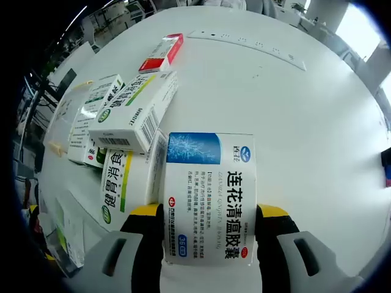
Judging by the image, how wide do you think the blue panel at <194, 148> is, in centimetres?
The estimated width of the blue panel at <194, 148> is 2.6 cm.

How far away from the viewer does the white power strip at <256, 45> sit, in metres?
Seen from the camera, the white power strip at <256, 45> lies at a depth of 0.212 m.

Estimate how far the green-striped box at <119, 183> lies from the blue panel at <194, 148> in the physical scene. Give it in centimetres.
The blue panel at <194, 148> and the green-striped box at <119, 183> are 8.0 cm apart.

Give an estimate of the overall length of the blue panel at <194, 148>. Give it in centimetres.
The longest side of the blue panel at <194, 148> is approximately 4.3 cm.

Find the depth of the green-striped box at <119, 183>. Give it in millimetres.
Seen from the camera, the green-striped box at <119, 183> lies at a depth of 98 mm.

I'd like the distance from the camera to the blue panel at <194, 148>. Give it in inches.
The depth of the blue panel at <194, 148> is 4.1 in.

